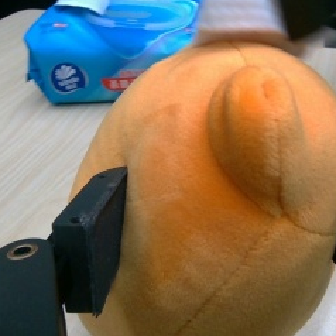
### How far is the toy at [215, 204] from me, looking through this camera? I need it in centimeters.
Around 7.4 cm.

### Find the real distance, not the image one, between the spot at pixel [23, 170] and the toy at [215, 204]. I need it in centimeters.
Around 22.2 cm.

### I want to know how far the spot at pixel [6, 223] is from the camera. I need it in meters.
Around 0.220 m.

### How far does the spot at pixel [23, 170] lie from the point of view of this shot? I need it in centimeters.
Around 25.7 cm.

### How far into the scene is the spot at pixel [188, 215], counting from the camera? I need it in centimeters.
Around 7.6 cm.

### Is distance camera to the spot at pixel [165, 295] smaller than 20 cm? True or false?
True.

